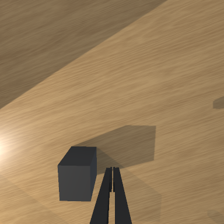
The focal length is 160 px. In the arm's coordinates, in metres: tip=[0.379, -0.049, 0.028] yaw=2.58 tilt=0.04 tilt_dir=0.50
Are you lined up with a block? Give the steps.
Block: pixel (77, 174)
Where the gripper would land: (114, 141)
Offset right in the image ≈ -0.040 m
Offset up in the image ≈ -0.018 m
Image right, in the arm's axes = (cos(yaw), sin(yaw)) = (cos(2.58), sin(2.58)) = (-0.846, 0.533)
Image up, in the arm's axes = (-sin(yaw), cos(yaw)) = (-0.533, -0.846)
Move = offset right × image right + offset up × image up = -0.040 × (-0.846, 0.533) + (-0.018) × (-0.533, -0.846) = (0.043, -0.006) m
New position = tip + move = (0.379, -0.049) + (0.043, -0.006) = (0.422, -0.055) m
Distance to move = √(0.043² + (-0.006)²) = 0.043 m
Lined up (within 0.02 m)? 0.043 ≥ 0.02, so no
